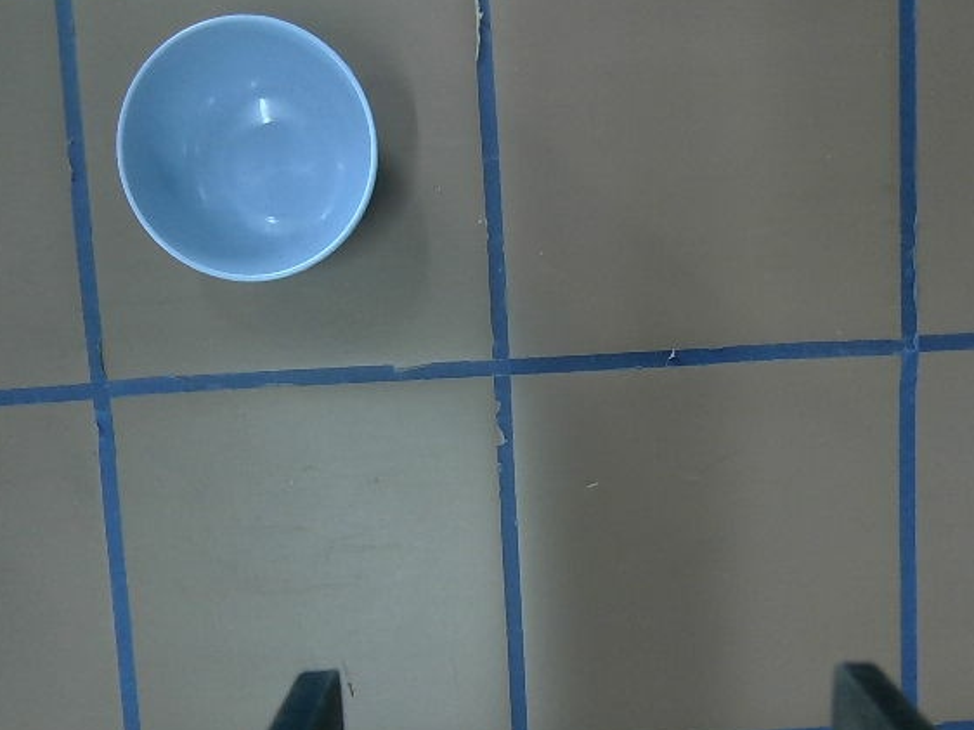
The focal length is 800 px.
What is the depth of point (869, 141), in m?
0.465
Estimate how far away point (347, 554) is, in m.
0.491
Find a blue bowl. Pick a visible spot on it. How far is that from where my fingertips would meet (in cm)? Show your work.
Where the fingertips would meet: pixel (581, 685), depth ~ 16.0 cm
Blue bowl: pixel (246, 132), depth ~ 45.6 cm
Ahead = object depth - fingertip depth = 45.6 - 16.0 = 29.6 cm
Right of the fingertips ~ -16.7 cm
Down from the fingertips ~ -20.8 cm
Distance = sqrt(ahead**2 + right**2 + down**2) = sqrt(29.6**2 + (-16.7)**2 + (-20.8)**2) = 39.8 cm
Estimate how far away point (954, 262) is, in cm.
47.1
